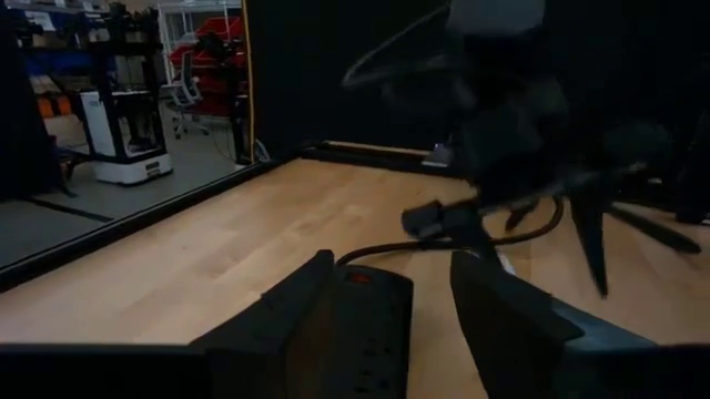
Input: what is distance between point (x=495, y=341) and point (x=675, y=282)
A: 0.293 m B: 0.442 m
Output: B
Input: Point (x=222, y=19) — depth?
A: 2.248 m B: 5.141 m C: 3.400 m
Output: C
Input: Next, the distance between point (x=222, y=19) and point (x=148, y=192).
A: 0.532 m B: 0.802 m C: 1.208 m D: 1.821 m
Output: D
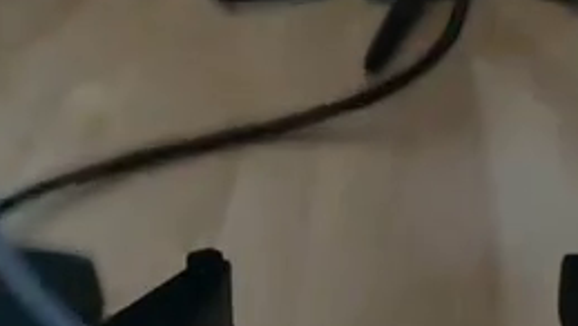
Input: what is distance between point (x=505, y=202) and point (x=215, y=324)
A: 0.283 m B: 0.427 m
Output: A
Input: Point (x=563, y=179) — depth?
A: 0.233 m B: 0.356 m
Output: B
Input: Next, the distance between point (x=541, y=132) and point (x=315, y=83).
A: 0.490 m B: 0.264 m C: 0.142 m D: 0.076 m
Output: C
